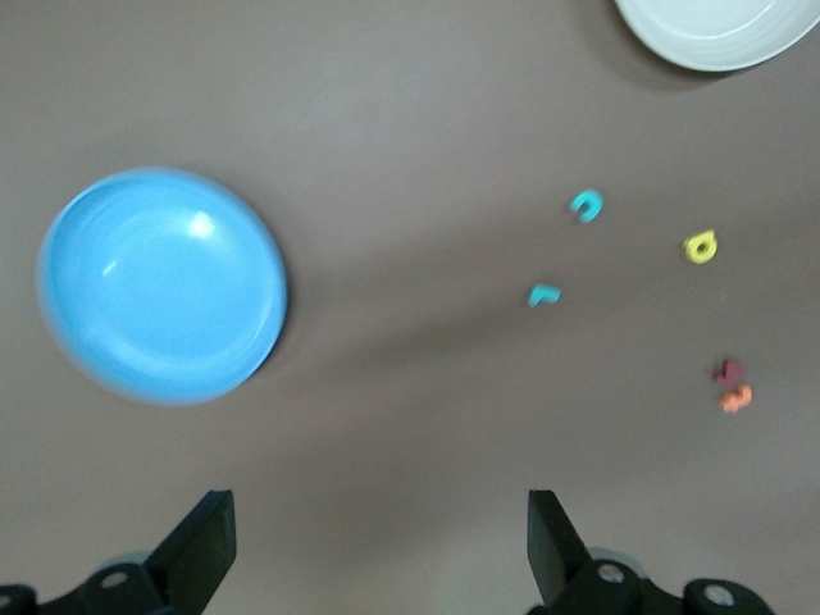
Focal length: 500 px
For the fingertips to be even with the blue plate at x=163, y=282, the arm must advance 0.274 metres.
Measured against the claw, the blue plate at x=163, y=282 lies left.
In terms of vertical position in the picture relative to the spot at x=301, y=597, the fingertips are further up.
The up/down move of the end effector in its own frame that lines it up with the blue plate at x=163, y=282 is 0.065 metres up.
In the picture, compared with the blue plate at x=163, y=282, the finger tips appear lower.
